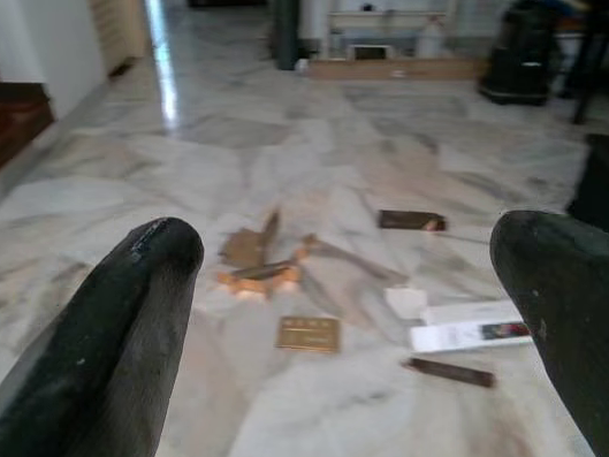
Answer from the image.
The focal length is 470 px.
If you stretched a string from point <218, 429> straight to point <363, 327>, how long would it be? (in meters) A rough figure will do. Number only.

0.40

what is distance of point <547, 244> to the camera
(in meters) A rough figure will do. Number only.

0.09

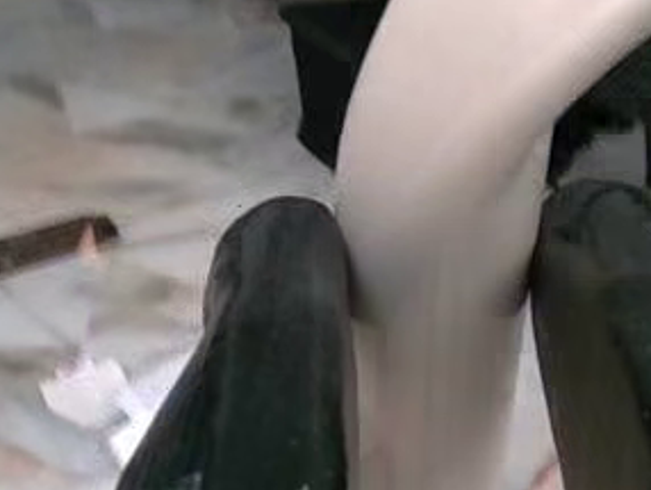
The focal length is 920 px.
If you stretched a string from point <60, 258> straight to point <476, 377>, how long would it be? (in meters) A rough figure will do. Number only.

1.35

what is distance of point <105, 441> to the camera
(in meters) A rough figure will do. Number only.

1.08

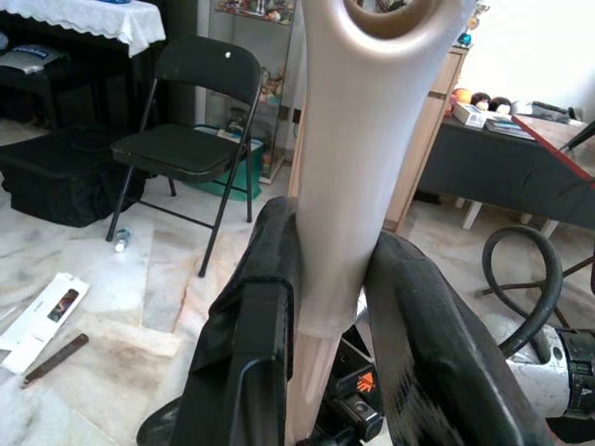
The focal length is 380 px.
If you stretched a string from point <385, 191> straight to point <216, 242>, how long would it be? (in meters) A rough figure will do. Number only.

1.57

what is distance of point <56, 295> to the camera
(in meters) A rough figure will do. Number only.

1.13

